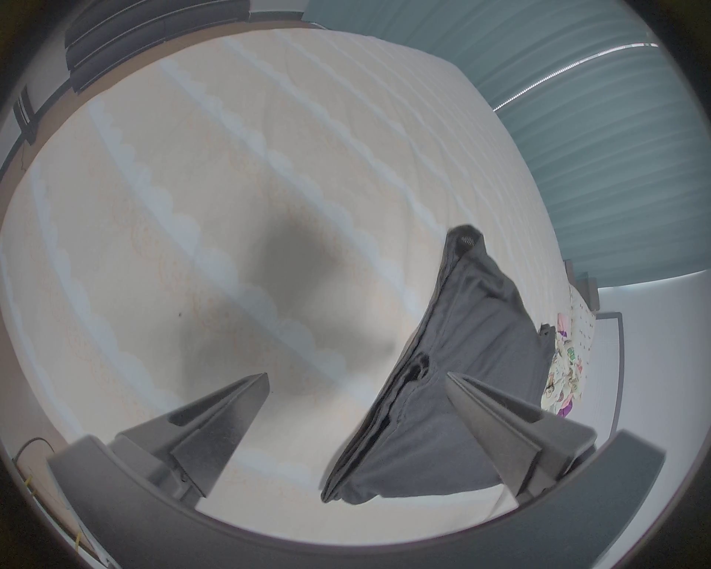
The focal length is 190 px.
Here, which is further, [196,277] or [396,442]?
[396,442]

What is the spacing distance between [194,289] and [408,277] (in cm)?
14.7

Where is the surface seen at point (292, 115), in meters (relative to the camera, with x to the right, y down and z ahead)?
(-0.053, -0.145, 0.126)

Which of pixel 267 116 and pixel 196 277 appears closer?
pixel 196 277

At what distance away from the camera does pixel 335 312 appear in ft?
0.397

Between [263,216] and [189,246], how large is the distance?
47 millimetres

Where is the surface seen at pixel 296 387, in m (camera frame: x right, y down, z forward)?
(-0.035, 0.061, 0.104)

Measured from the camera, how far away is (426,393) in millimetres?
139

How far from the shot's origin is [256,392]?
0.076 m

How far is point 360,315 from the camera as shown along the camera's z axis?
0.424 feet

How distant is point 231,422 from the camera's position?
0.183ft

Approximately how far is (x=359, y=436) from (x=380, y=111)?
0.322 metres

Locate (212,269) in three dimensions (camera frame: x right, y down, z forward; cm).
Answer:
(-7.8, -0.8, 9.0)

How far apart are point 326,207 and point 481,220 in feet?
0.763

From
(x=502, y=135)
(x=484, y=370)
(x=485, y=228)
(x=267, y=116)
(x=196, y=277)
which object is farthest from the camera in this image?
(x=502, y=135)

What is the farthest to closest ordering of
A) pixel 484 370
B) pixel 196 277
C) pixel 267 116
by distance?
pixel 484 370 → pixel 267 116 → pixel 196 277

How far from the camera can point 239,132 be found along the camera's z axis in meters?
0.103

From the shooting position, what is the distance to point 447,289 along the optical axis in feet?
0.563

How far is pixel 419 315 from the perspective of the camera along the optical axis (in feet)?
0.511

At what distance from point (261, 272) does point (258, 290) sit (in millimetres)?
10

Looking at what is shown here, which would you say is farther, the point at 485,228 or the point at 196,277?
the point at 485,228

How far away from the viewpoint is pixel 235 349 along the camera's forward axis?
0.299ft

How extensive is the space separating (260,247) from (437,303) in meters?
0.147
